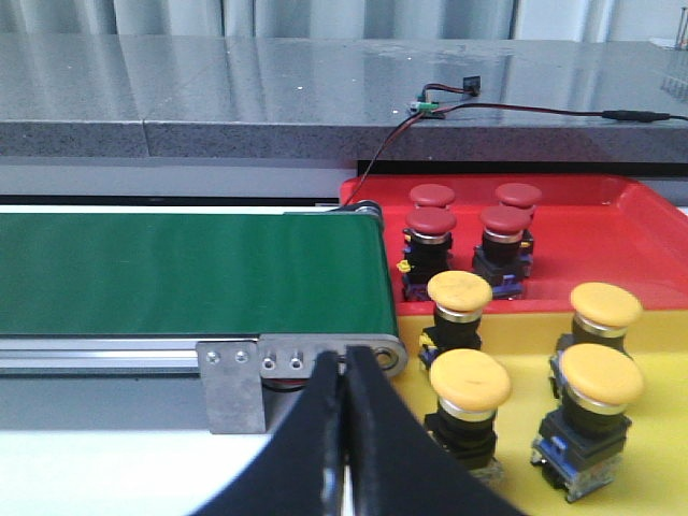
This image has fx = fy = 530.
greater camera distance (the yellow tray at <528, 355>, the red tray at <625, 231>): the red tray
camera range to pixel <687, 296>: 44.3 cm
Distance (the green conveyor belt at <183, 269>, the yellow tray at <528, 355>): 24.7 cm
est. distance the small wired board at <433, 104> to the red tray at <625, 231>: 23.4 cm
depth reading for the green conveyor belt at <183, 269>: 34.7 cm
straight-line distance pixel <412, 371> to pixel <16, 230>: 30.5 cm
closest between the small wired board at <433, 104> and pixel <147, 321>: pixel <147, 321>
